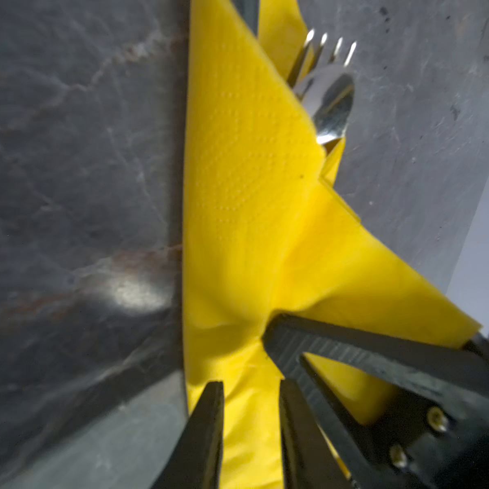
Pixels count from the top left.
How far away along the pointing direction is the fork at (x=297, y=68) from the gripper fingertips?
approximately 44 mm
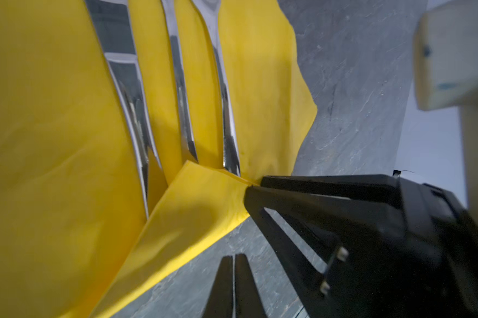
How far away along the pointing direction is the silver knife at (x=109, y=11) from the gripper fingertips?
approximately 24 mm
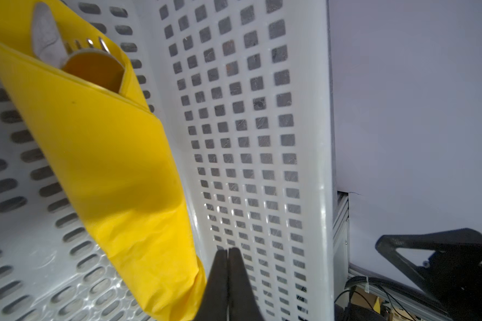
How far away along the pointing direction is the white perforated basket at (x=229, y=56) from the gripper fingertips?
approximately 60 mm
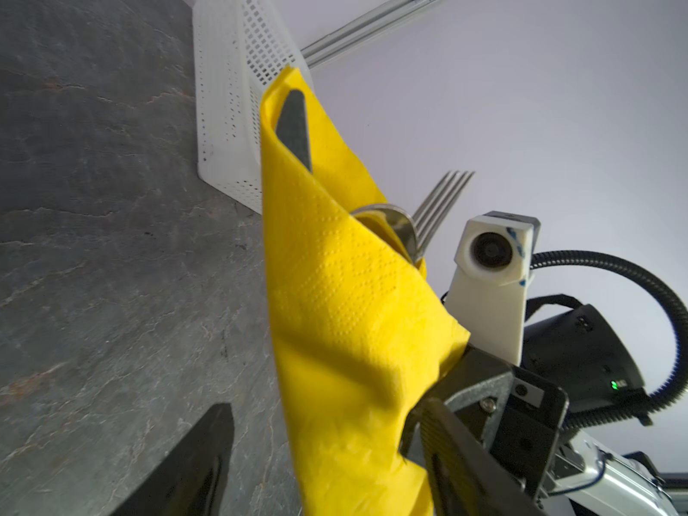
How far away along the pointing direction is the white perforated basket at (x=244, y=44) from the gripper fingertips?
approximately 327 mm
